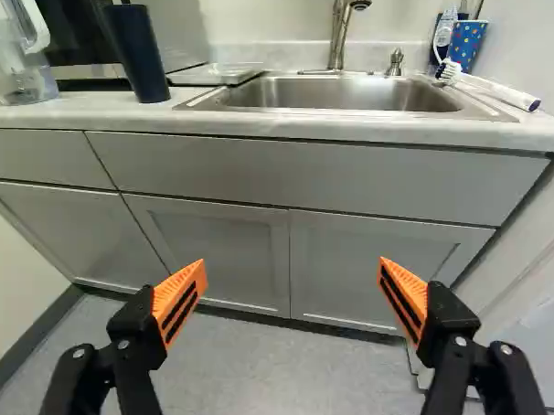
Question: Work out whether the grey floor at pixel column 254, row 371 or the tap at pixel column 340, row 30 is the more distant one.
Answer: The grey floor lies farther out.

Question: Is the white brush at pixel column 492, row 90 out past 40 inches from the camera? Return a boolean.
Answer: false

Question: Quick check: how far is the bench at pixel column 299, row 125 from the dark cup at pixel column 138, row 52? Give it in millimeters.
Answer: Straight line: 357 millimeters.

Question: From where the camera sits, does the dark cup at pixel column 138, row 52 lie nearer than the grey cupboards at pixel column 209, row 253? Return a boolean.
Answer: true

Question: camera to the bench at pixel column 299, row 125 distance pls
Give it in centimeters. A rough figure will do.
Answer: About 39 centimeters.

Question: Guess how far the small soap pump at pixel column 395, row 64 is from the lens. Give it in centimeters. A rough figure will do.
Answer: Estimated at 70 centimeters.

